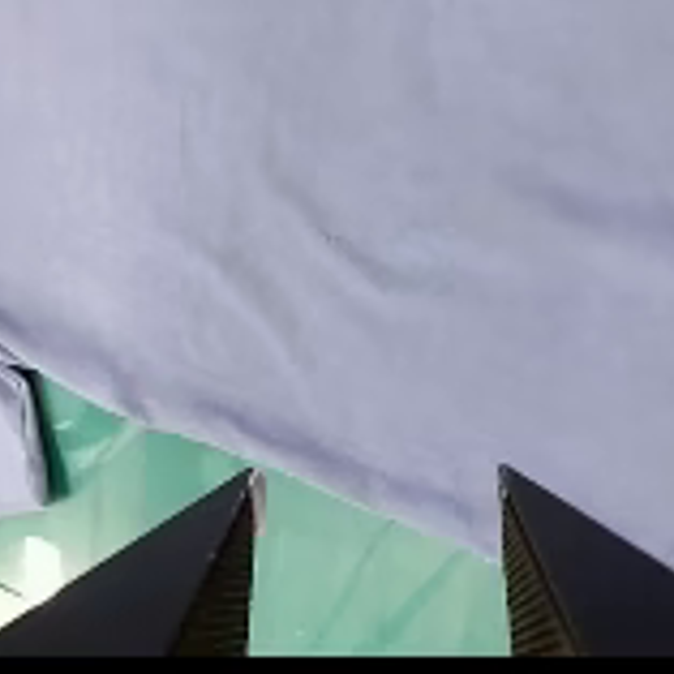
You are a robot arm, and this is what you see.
Is the surface at (603, 109) out past 0.14 m from the camera? -> Yes
the surface at (611, 40) further from lens than the surface at (414, 349) -> No
Under 0.27 m from the camera, the surface at (268, 551)? -> No
